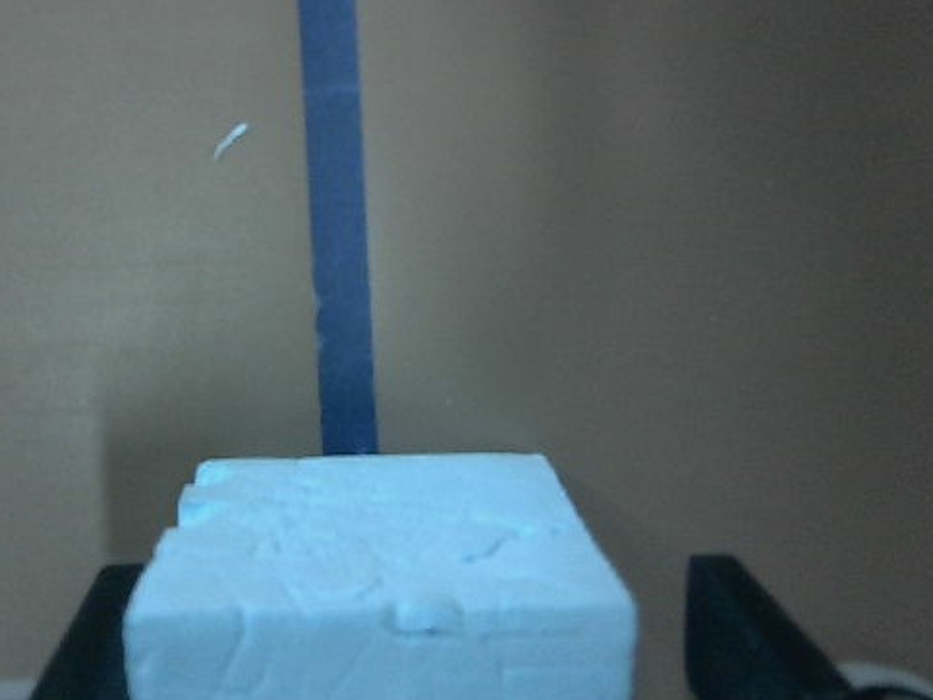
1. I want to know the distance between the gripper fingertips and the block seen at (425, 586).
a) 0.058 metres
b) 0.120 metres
a)
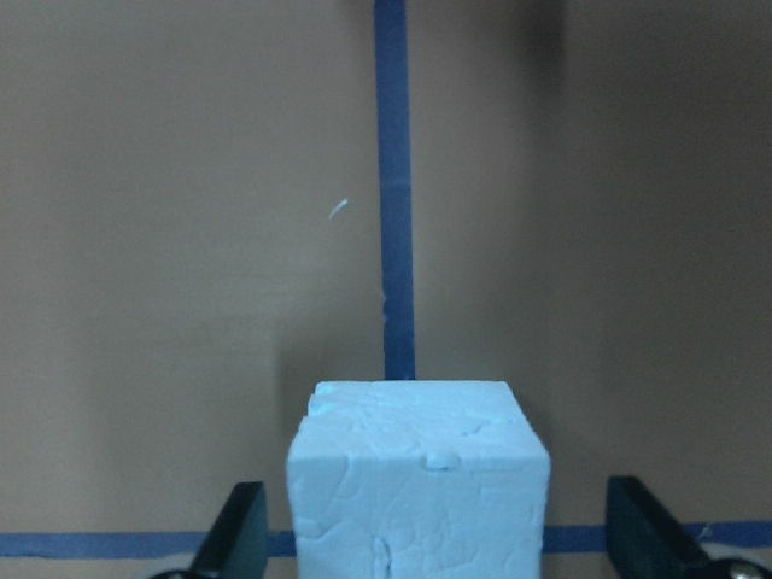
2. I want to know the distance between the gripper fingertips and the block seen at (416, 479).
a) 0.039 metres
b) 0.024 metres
a)
